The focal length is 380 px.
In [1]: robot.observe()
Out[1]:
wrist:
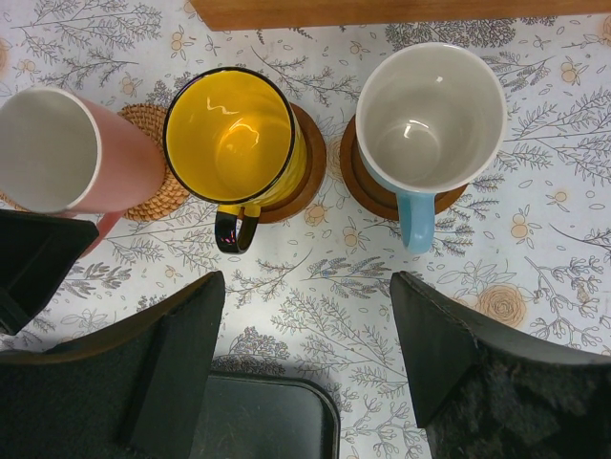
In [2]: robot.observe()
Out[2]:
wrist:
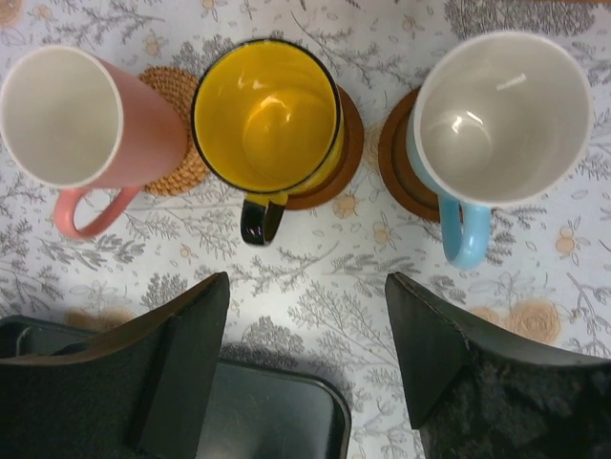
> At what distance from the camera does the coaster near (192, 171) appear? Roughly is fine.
13 inches
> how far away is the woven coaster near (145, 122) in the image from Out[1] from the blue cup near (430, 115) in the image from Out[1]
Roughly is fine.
10 inches
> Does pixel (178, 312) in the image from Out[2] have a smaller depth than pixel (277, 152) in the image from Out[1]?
yes
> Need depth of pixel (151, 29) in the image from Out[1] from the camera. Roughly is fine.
13 inches
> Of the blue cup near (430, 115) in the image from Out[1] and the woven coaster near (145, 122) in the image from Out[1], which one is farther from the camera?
the woven coaster
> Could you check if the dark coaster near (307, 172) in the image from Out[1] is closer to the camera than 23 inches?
yes
